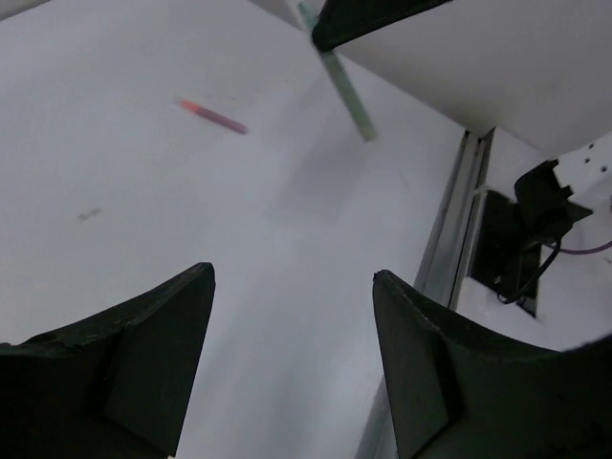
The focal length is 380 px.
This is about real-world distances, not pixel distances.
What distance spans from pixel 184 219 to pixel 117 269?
0.312ft

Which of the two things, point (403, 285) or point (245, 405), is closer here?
point (403, 285)

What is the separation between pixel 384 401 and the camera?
0.415 m

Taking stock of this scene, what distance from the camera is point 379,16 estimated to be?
23.5 cm

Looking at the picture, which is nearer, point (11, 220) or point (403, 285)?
point (403, 285)

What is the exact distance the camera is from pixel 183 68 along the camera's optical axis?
592mm

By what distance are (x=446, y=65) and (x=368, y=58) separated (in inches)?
6.21

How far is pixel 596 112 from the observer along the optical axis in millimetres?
673

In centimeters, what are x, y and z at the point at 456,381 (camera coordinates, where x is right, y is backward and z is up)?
(2.6, -6.6, -2.6)

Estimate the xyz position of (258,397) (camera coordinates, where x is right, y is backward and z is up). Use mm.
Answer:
(-48, -379, -167)

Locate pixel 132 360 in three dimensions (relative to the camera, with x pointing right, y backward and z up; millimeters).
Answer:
(-38, -82, -28)

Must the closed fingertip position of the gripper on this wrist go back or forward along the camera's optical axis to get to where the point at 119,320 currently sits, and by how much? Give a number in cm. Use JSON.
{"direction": "back", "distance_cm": 6.2}

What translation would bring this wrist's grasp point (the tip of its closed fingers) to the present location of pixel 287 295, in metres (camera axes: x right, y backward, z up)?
(-0.016, -0.297, -0.058)

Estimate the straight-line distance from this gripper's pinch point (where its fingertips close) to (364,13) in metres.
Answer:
0.181

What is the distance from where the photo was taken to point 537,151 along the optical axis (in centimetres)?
75.9

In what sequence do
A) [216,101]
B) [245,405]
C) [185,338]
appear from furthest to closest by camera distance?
[216,101]
[245,405]
[185,338]

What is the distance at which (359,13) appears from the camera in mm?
234

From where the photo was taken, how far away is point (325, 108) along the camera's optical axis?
2.108 feet

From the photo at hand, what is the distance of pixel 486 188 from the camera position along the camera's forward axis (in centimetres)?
64.4

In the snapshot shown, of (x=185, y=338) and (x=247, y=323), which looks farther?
(x=247, y=323)

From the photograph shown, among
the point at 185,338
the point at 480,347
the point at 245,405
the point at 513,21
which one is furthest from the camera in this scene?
the point at 513,21

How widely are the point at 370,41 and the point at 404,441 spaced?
800mm

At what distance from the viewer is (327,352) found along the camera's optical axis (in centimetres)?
42.5

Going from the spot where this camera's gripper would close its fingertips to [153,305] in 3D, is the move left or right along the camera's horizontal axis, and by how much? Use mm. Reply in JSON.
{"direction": "left", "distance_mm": 35}

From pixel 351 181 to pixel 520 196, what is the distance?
9.36 inches

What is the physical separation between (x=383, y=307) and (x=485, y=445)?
6.5cm

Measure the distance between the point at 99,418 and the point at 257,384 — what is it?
0.338m
